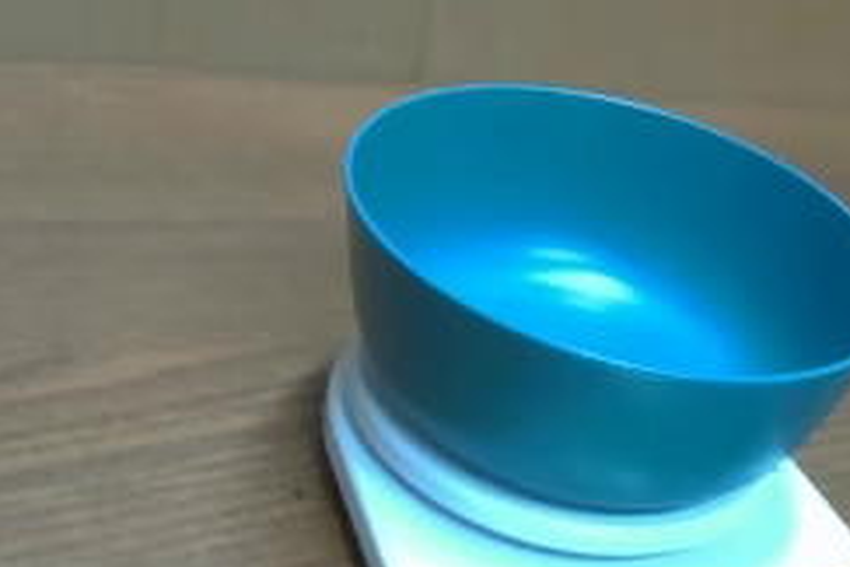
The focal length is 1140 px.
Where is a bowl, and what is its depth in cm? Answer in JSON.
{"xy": [631, 292], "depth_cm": 41.7}
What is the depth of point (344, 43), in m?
0.640
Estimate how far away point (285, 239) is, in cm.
47.7
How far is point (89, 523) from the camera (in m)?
0.321
